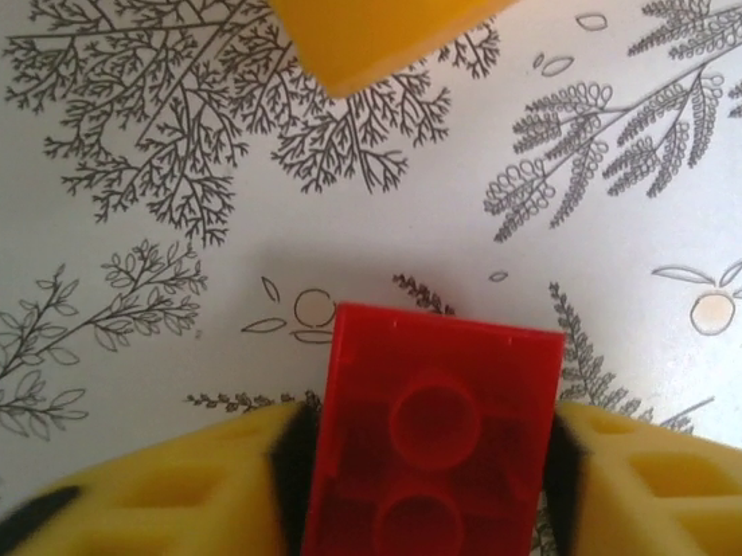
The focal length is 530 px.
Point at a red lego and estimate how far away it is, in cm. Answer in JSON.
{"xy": [434, 425], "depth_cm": 7.4}
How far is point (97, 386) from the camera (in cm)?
9.4
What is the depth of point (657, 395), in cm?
9.7
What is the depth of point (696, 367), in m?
0.097
